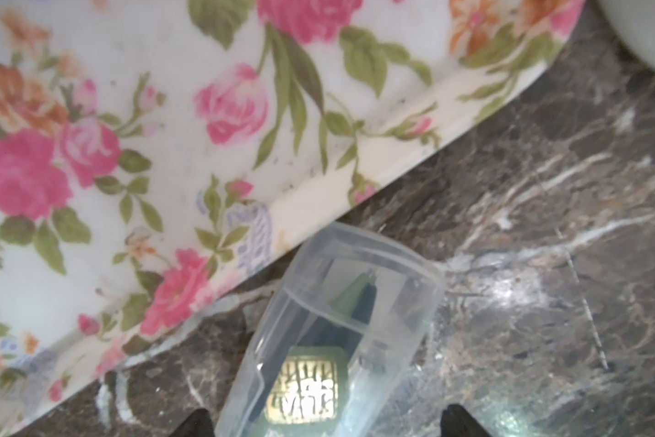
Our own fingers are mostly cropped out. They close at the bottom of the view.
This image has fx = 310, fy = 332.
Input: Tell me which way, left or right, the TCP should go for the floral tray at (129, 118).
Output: left
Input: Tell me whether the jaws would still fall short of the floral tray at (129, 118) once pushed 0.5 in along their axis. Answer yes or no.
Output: Yes
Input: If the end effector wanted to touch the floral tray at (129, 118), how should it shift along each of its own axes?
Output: Left by 2.1 in, up by 3.2 in and forward by 1.0 in
